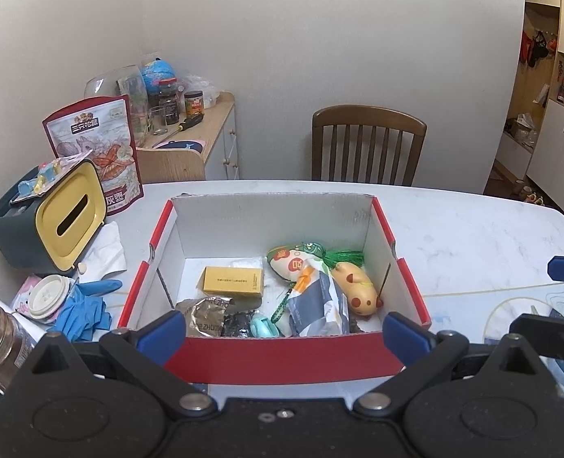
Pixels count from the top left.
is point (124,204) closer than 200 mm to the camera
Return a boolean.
False
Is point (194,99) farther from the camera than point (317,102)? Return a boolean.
False
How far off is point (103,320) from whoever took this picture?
~342 mm
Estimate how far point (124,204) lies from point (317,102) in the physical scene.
~870 mm
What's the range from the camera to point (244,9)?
~900 mm
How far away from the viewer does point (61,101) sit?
~538 mm
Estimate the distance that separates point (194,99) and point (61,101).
~454 mm
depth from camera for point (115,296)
~390 mm
